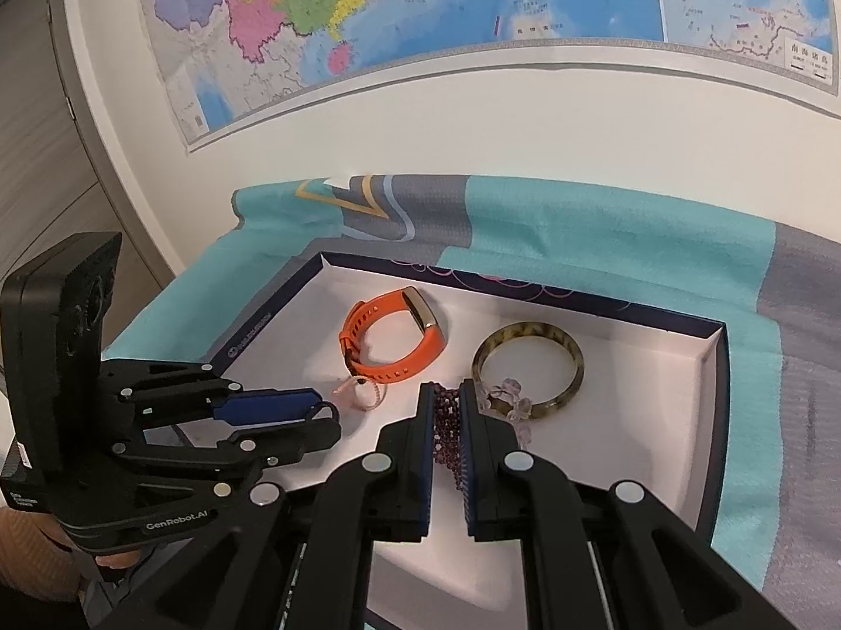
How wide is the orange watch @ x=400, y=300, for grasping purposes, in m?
0.062
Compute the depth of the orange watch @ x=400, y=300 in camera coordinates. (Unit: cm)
24.3
